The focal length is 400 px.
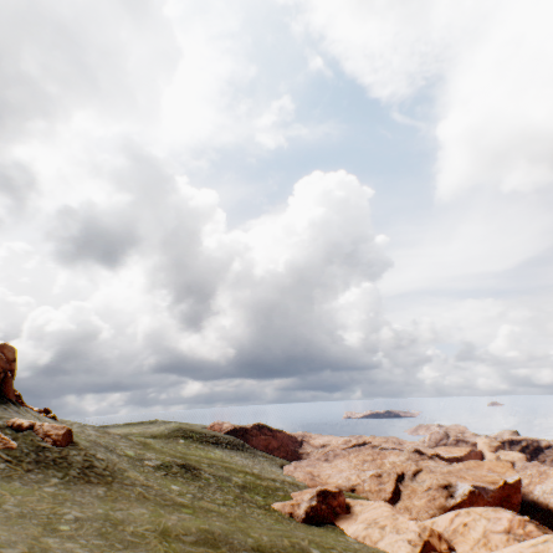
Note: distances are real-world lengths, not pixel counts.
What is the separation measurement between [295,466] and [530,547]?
46117 mm

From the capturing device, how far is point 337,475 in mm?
65635

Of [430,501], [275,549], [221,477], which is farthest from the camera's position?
[430,501]

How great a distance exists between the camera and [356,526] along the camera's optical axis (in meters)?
39.2

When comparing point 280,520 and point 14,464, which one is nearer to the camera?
point 14,464

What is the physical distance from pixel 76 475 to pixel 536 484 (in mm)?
85440

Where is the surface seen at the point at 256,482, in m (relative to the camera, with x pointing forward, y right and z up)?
(48.93, -2.71, -26.65)

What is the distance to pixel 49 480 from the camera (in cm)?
2612

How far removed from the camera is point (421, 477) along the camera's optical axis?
6268cm

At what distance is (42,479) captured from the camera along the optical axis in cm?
2595

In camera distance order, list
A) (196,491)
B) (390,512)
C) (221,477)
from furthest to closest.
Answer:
(221,477) → (390,512) → (196,491)

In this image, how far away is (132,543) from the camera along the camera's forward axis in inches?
788

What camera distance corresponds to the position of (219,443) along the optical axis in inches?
2919

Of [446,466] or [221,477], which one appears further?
[446,466]

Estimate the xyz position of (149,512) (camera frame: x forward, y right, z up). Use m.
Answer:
(25.58, -8.69, -16.22)

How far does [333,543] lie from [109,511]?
1723 centimetres

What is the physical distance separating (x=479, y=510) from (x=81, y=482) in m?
38.5

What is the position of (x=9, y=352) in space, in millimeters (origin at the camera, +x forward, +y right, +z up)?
(47142, -33330, -9755)

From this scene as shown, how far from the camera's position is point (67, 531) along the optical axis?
62.9ft

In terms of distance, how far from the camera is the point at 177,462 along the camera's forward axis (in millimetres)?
42629

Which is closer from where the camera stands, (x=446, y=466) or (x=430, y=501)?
(x=430, y=501)

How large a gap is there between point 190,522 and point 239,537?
346 centimetres

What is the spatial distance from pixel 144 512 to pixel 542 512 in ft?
235
